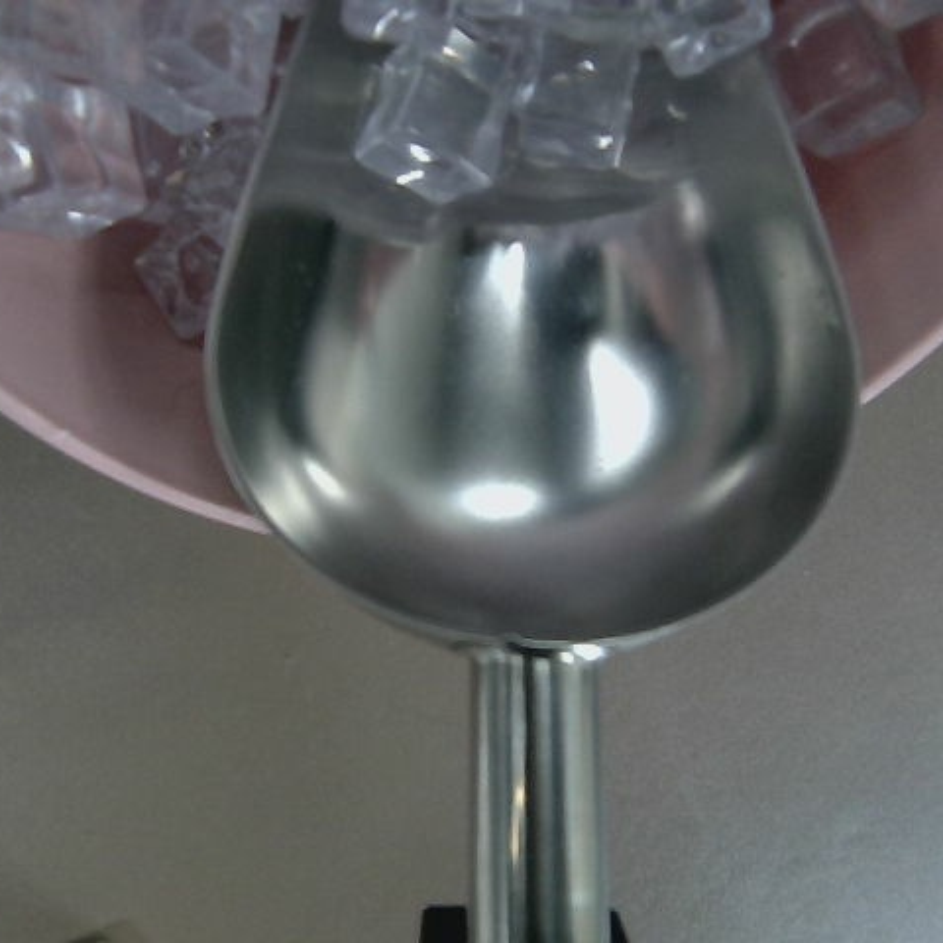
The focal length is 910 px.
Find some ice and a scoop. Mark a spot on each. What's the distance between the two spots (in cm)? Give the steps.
Ice: at (849, 93), depth ≈ 15.6 cm
Scoop: at (541, 413), depth ≈ 13.9 cm
Gap in the image plane ≈ 7.9 cm
Depth gap = 15.6 - 13.9 = 1.7 cm
Straight-line distance = sqrt(gap in the image plane^2 + depth gap^2) = sqrt(7.9^2 + 1.7^2) = 8.1 cm
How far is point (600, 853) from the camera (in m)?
0.12
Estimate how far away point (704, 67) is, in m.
0.15
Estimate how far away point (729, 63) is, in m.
0.15
